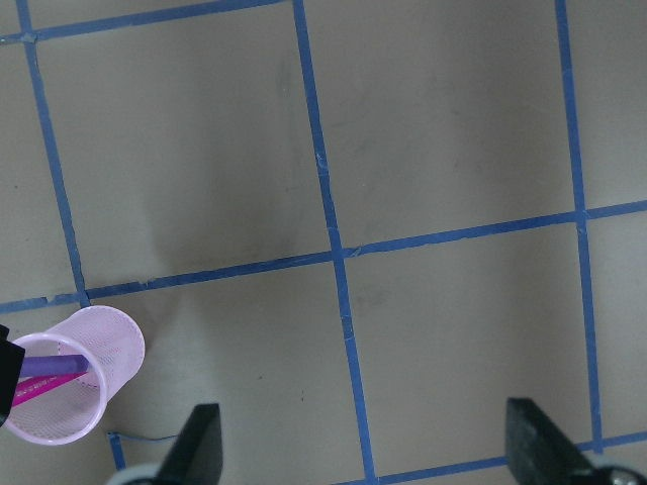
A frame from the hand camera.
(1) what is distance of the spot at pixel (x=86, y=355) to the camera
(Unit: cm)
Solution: about 36.0 centimeters
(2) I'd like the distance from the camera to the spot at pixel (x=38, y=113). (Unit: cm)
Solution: about 42.7 centimeters
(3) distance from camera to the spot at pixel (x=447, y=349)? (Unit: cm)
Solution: about 46.7 centimeters
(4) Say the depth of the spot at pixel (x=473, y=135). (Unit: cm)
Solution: about 44.1 centimeters
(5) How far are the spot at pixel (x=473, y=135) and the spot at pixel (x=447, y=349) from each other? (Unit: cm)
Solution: about 20.9 centimeters
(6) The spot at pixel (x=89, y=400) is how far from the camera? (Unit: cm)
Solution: about 42.7 centimeters
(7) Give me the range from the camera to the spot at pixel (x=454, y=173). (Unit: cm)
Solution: about 44.5 centimeters
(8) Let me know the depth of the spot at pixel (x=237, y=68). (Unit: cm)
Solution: about 42.7 centimeters
